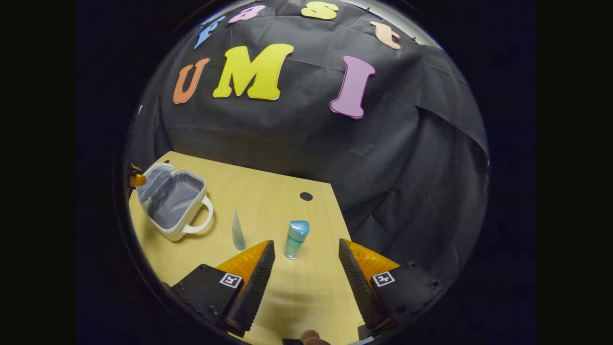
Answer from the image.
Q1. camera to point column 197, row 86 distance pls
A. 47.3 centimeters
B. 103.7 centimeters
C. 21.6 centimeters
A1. A

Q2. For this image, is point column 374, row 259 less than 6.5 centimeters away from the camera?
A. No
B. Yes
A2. A

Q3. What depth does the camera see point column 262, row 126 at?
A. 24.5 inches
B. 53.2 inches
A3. A

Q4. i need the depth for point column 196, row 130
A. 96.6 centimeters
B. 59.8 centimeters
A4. B

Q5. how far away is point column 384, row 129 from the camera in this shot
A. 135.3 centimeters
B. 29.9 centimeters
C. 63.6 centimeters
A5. C

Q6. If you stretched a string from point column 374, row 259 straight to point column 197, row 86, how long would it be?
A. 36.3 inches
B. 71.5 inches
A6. A

